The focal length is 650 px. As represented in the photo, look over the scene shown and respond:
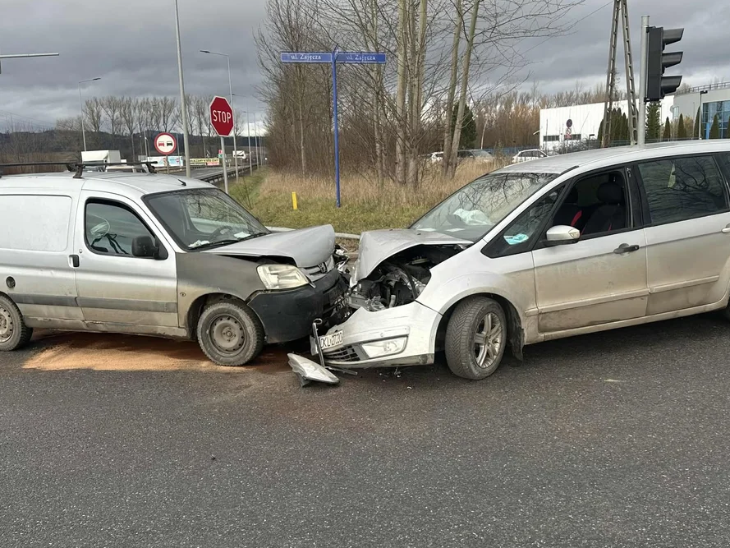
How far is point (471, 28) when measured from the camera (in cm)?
1727

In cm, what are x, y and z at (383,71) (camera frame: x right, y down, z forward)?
(48, -535, 1721)

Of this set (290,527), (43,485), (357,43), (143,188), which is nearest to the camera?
(290,527)

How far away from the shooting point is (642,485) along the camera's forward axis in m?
3.37

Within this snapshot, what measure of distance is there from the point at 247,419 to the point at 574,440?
85.5 inches

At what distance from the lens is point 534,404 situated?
178 inches

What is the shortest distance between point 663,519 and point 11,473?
141 inches

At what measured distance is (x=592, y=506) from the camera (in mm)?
3203

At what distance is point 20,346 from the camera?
258 inches

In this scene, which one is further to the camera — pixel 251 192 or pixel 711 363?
pixel 251 192

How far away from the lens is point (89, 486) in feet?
12.1

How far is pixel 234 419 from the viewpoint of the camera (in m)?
4.55

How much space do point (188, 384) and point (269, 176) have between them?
114ft

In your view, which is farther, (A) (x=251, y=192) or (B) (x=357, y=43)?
(A) (x=251, y=192)

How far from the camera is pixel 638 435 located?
155 inches

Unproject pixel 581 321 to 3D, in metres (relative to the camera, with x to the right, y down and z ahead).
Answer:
(1.75, 0.38, 5.19)

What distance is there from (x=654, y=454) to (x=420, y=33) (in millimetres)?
14761

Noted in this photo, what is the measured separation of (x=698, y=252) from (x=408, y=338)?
2.66 metres

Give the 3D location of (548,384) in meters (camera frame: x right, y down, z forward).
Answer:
(1.38, 0.83, 4.87)

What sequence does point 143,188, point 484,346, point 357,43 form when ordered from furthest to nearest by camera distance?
point 357,43 > point 143,188 > point 484,346

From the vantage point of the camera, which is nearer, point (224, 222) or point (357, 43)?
point (224, 222)

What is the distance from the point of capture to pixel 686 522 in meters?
3.02

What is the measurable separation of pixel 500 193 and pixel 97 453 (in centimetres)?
381
